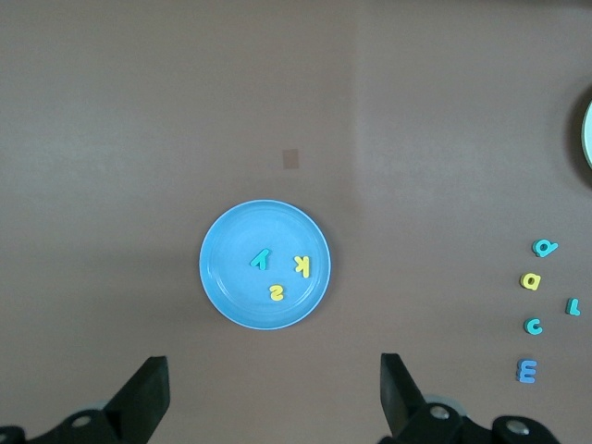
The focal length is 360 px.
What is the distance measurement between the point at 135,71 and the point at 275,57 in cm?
21.7

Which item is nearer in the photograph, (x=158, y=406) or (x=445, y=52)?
(x=158, y=406)

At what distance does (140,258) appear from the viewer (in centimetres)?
56.9

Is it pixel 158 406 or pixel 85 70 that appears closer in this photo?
pixel 158 406

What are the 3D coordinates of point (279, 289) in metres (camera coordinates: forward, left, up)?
(0.560, 0.030, -0.098)

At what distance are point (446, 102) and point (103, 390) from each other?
28.16 inches

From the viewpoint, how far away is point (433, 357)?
1.865ft

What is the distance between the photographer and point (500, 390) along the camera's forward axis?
0.569 metres

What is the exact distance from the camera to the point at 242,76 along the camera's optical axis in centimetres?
54.8

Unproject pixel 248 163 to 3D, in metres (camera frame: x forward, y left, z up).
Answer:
(0.556, 0.078, 0.097)

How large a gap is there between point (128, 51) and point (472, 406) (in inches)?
30.72

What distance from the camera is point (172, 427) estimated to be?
0.585 m

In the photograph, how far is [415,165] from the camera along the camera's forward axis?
55.1cm

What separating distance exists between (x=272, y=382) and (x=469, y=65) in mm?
582

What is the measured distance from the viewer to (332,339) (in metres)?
0.570

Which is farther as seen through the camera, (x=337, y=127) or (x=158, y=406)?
(x=337, y=127)

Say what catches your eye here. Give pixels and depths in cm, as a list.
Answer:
- plate (227, 296): 55.9 cm

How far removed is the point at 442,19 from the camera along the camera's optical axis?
0.536m
